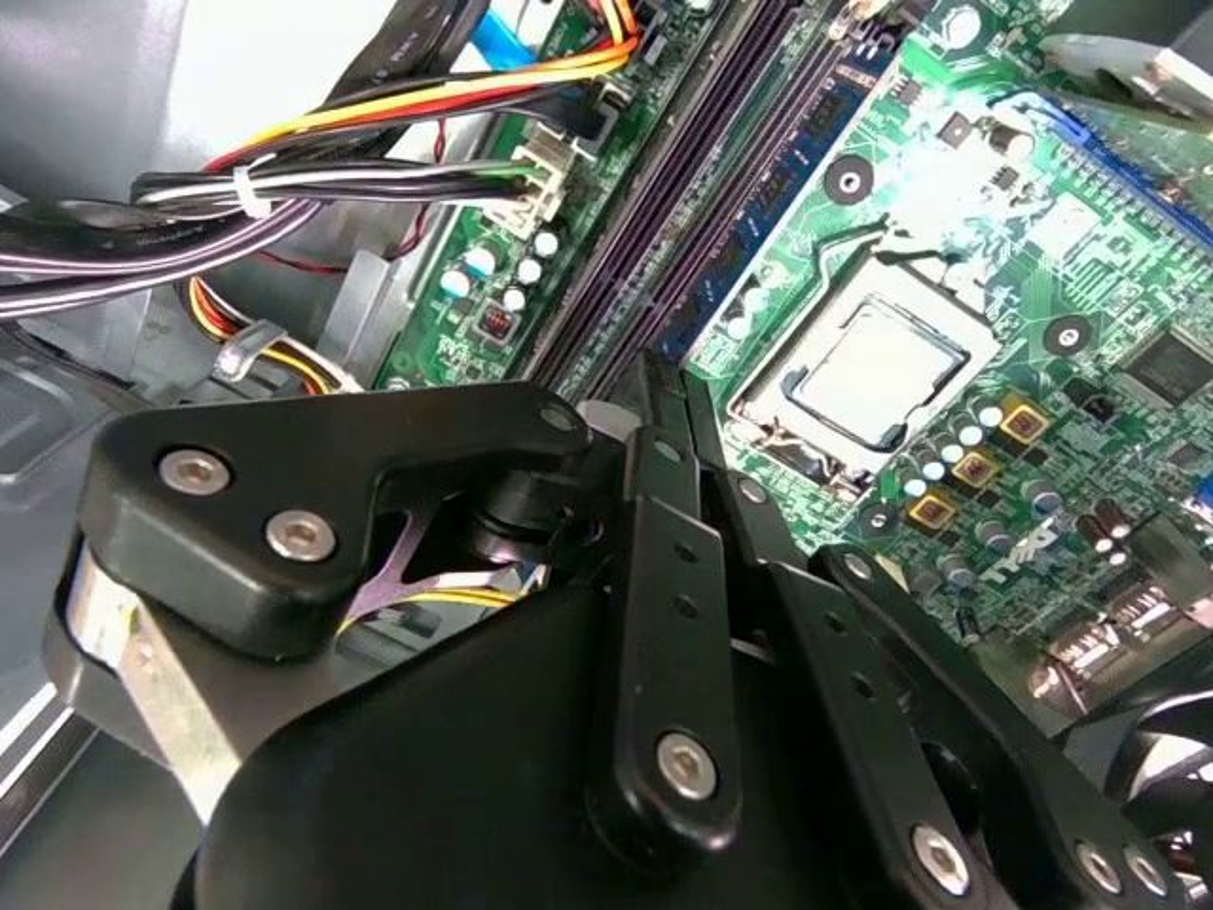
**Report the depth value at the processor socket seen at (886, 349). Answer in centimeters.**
About 20.2 cm.

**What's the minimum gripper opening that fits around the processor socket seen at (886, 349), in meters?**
About 0.057 m.

